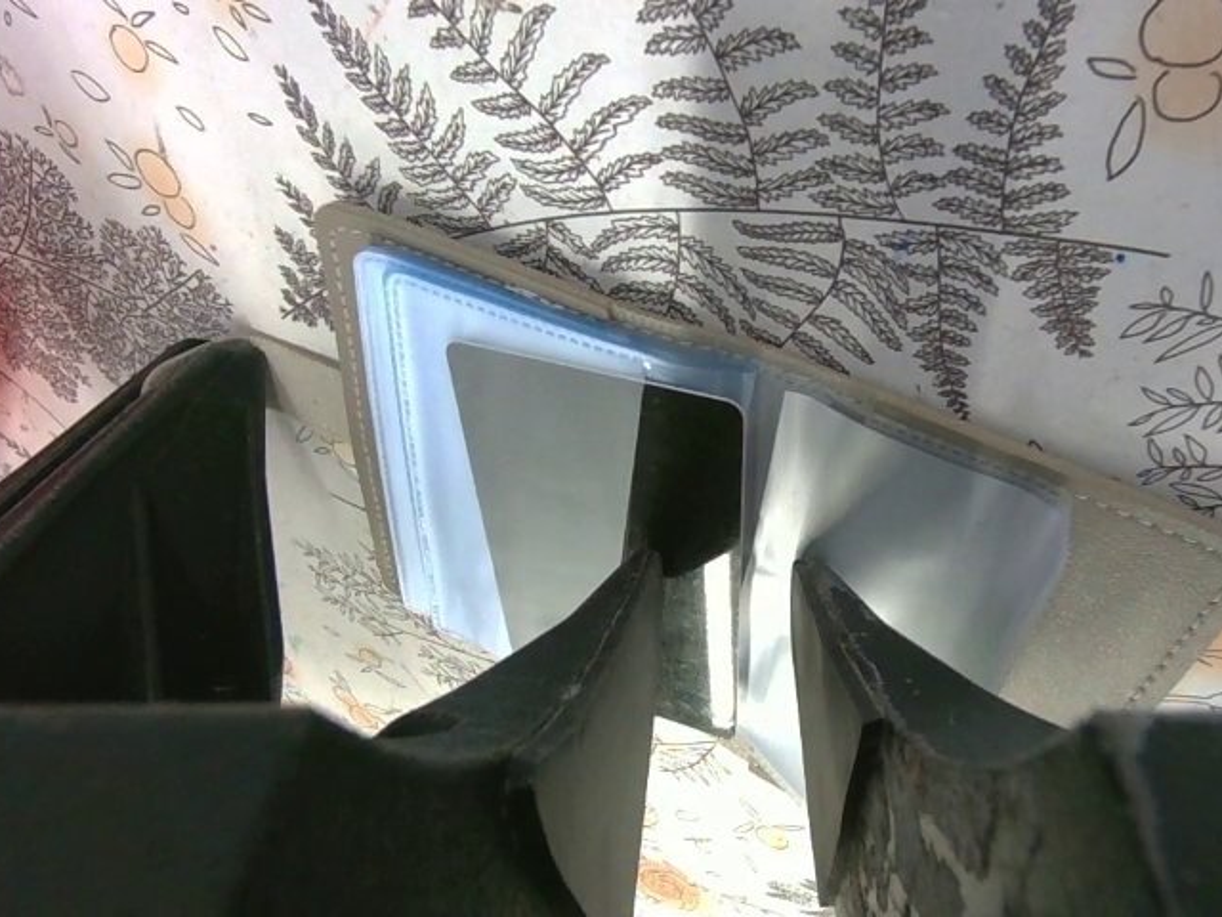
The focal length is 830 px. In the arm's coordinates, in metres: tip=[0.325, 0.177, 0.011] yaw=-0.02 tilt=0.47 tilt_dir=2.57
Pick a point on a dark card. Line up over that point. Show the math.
Dark card: at (695, 478)
Where the gripper would land: (732, 561)
Gap right in the picture ≈ -0.006 m
Gap up in the picture ≈ 0.017 m
Picture right, in the arm's axes = (cos(yaw), sin(yaw)) = (cos(-0.02), sin(-0.02)) = (1.000, -0.020)
Picture up, in the arm's axes = (-sin(yaw), cos(yaw)) = (0.020, 1.000)
Move = gap right · picture right + gap up · picture up = -0.006 · (1.000, -0.020) + 0.017 · (0.020, 1.000) = (-0.006, 0.017) m
Target = tip + move = (0.325, 0.177) + (-0.006, 0.017) = (0.319, 0.194) m
Distance to move = √((-0.006)² + 0.017²) = 0.018 m
Already lined up (within 0.02 m)? 0.018 < 0.02, so yes
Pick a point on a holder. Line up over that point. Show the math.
Holder: at (1156, 572)
Where the gripper would land: (732, 561)
Gap right in the picture ≈ 0.067 m
Gap up in the picture ≈ 0.018 m
Picture right, in the arm's axes = (cos(yaw), sin(yaw)) = (cos(-0.02), sin(-0.02)) = (1.000, -0.020)
Picture up, in the arm's axes = (-sin(yaw), cos(yaw)) = (0.020, 1.000)
Move = gap right · picture right + gap up · picture up = 0.067 · (1.000, -0.020) + 0.018 · (0.020, 1.000) = (0.067, 0.017) m
Target = tip + move = (0.325, 0.177) + (0.067, 0.017) = (0.392, 0.194) m
Distance to move = √(0.067² + 0.017²) = 0.069 m
Already lined up (within 0.02 m)? 0.069 ≥ 0.02, so no
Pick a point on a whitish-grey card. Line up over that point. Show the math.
Whitish-grey card: at (537, 459)
Where the gripper would land: (732, 561)
Gap right in the picture ≈ -0.039 m
Gap up in the picture ≈ 0.013 m
Picture right, in the arm's axes = (cos(yaw), sin(yaw)) = (cos(-0.02), sin(-0.02)) = (1.000, -0.020)
Picture up, in the arm's axes = (-sin(yaw), cos(yaw)) = (0.020, 1.000)
Move = gap right · picture right + gap up · picture up = -0.039 · (1.000, -0.020) + 0.013 · (0.020, 1.000) = (-0.039, 0.014) m
Target = tip + move = (0.325, 0.177) + (-0.039, 0.014) = (0.286, 0.191) m
Distance to move = √((-0.039)² + 0.014²) = 0.041 m
Already lined up (within 0.02 m)? 0.041 ≥ 0.02, so no
